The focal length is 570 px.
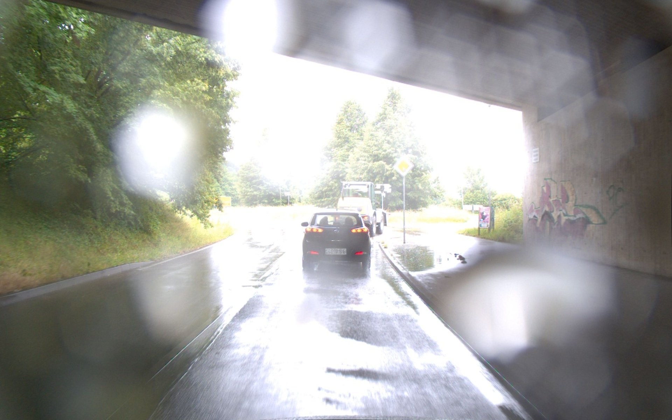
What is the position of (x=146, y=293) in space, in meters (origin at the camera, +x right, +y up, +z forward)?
(-3.41, -1.45, 9.87)

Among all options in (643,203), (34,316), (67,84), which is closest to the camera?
(34,316)

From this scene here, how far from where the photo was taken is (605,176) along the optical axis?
1336 centimetres

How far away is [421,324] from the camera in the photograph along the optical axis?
743 cm

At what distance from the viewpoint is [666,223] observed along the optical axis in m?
11.0

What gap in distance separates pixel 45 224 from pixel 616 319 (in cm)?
1530

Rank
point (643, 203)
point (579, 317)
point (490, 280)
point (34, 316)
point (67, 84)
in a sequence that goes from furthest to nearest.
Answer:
point (67, 84), point (643, 203), point (490, 280), point (34, 316), point (579, 317)

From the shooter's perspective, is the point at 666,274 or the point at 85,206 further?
the point at 85,206

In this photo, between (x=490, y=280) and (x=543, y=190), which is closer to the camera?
(x=490, y=280)

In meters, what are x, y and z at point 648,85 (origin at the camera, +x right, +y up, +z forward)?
(6.28, 2.36, 11.56)

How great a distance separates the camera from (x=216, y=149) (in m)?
20.3

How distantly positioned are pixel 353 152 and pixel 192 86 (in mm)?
43928

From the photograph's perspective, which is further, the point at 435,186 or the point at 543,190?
the point at 435,186

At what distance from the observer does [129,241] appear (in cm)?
1961

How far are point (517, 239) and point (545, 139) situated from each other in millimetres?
4270

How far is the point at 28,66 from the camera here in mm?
14074

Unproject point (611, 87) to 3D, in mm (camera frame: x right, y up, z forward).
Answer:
(6225, 2613, 13018)

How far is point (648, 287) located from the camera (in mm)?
9419

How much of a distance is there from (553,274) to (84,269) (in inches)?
385

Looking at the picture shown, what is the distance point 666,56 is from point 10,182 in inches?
729

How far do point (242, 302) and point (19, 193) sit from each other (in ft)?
40.2

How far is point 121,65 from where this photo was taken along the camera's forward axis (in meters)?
15.6

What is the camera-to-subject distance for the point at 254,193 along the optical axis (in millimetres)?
76002
